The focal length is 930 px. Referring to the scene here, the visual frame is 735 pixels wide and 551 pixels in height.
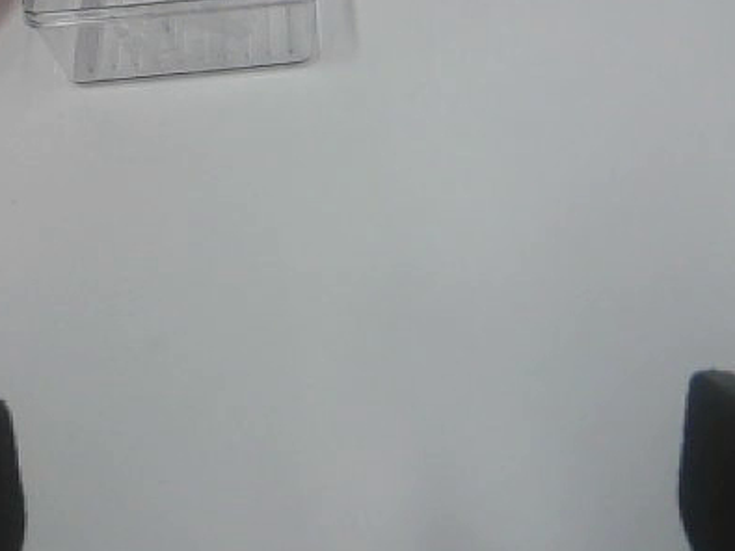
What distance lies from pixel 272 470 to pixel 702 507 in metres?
0.238

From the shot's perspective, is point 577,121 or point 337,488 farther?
point 577,121

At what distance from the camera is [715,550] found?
116 millimetres

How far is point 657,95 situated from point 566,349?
5.39 inches

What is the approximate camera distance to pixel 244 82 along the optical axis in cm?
43.6

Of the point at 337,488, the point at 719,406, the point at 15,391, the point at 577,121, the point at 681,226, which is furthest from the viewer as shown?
the point at 577,121

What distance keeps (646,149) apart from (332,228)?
14.1cm

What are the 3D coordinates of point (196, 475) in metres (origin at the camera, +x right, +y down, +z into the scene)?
(-0.062, 0.072, 0.341)

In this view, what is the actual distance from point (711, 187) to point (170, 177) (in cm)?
23.2

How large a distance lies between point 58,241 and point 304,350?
120 mm

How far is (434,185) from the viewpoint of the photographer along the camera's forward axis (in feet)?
1.315

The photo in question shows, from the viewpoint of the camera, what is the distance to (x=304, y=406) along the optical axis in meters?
0.352

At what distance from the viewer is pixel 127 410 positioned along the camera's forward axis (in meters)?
0.354

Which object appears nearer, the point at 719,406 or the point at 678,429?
the point at 719,406

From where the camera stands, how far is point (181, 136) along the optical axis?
420mm

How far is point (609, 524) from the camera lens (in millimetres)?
328

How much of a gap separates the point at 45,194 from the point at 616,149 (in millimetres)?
251

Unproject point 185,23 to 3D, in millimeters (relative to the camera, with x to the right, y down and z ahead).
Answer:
(-82, -113, 409)

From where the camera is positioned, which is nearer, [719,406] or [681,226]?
[719,406]

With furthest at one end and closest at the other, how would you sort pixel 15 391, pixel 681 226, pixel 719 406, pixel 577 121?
pixel 577 121
pixel 681 226
pixel 15 391
pixel 719 406

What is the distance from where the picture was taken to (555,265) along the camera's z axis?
0.379 m

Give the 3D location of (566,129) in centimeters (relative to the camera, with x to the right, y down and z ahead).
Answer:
(8.8, -6.5, 41.4)

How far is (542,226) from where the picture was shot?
1.275 ft
